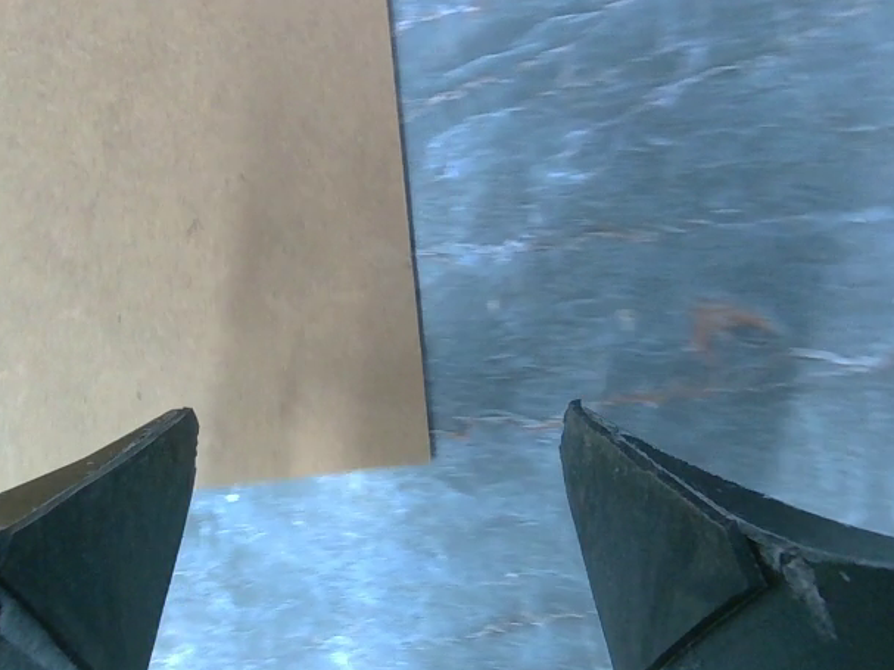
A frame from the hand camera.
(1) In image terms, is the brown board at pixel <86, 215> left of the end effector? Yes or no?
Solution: yes
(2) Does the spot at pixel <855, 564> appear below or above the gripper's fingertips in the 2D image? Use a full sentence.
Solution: The spot at pixel <855, 564> appears below the gripper's fingertips in the 2D image.
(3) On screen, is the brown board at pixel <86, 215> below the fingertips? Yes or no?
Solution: No.
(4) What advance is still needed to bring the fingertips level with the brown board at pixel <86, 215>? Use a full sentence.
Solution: Moving straight along its axis, the tool tip reaches the level of the brown board at pixel <86, 215> after 0.07 m.
